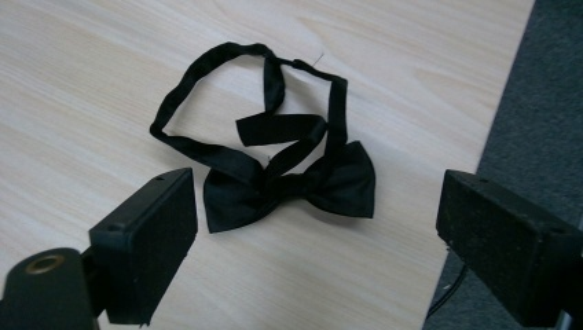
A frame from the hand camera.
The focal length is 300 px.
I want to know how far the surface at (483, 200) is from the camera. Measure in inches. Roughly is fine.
3

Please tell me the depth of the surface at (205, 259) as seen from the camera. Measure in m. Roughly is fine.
0.17

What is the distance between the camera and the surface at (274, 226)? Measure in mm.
175

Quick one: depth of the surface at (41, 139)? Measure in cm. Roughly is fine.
19

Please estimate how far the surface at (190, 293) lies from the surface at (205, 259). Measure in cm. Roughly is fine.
2

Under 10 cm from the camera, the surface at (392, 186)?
No.

